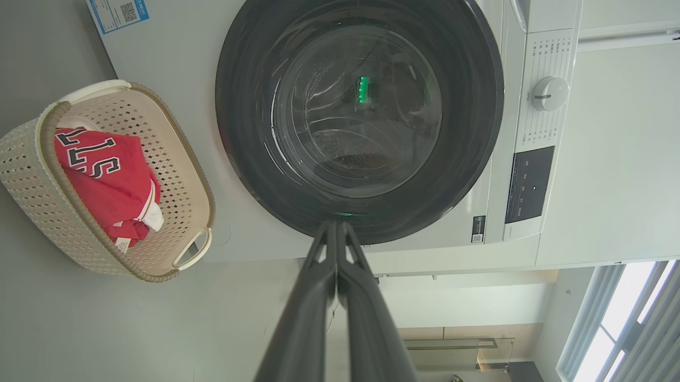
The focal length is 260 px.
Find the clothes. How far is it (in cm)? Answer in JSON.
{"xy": [107, 180], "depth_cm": 32.3}
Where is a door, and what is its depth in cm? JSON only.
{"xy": [361, 122], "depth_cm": 48.8}
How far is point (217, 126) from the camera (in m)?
0.458
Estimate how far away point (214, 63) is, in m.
0.419
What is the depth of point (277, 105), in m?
0.448
